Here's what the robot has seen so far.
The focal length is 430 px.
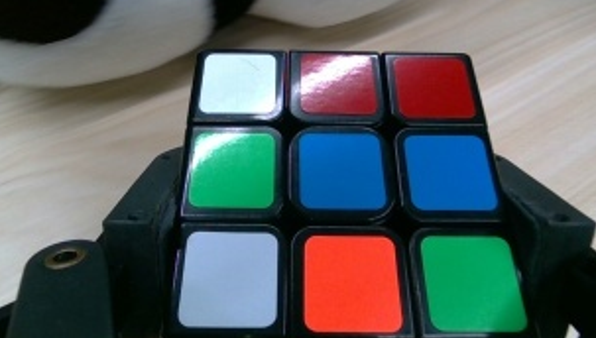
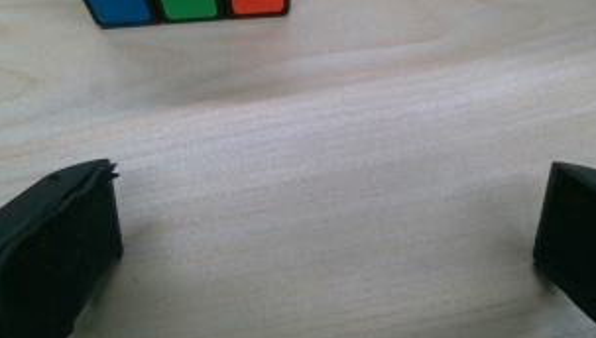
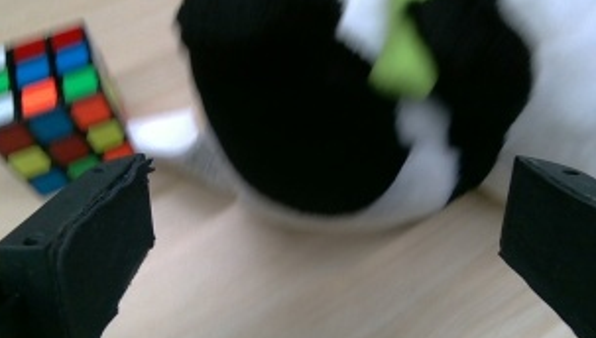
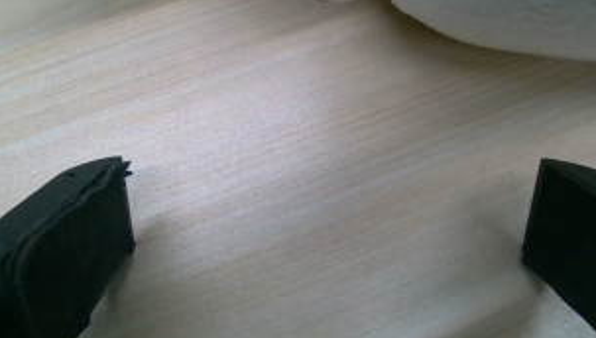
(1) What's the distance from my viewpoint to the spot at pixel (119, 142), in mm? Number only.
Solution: 111
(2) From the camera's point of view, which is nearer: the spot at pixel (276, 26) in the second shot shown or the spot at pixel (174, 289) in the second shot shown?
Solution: spot at pixel (174, 289) in the second shot shown
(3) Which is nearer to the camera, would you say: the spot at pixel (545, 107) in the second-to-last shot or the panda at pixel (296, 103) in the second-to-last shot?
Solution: panda at pixel (296, 103) in the second-to-last shot
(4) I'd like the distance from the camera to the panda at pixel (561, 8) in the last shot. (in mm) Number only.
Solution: 74
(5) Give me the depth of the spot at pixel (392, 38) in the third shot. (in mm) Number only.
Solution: 126
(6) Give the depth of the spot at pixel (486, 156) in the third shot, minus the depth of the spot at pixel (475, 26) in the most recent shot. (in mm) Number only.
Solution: 68
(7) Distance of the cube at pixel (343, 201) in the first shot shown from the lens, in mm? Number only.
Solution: 68
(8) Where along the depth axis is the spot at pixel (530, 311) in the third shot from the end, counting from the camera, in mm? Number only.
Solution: 94
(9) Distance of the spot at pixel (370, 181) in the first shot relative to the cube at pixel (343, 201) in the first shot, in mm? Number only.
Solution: 6
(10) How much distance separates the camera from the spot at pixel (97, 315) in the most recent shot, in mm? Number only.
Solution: 94
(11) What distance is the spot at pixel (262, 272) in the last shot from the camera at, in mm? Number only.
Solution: 98
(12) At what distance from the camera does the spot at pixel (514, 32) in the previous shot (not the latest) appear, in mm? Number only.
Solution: 125
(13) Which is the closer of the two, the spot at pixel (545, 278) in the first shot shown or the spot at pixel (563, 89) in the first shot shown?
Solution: spot at pixel (545, 278) in the first shot shown
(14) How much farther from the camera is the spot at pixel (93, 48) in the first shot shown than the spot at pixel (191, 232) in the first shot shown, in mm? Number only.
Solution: 67
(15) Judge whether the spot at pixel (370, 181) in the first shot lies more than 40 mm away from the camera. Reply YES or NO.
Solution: YES
